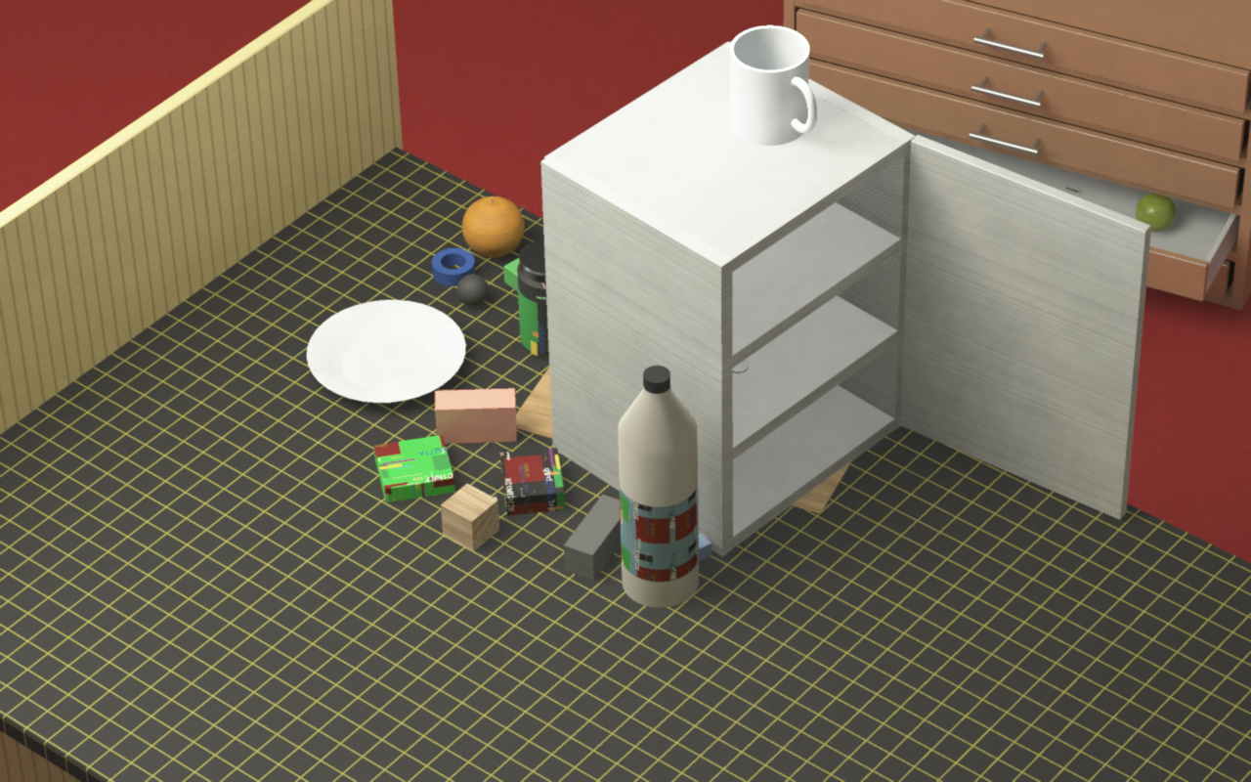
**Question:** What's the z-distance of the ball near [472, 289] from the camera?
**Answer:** 4.76 m from the camera.

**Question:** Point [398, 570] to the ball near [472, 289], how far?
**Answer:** Around 0.48 m.

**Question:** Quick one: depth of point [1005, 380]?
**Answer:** Looks like 4.44 m.

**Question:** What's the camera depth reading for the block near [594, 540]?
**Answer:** I'd say 4.40 m.

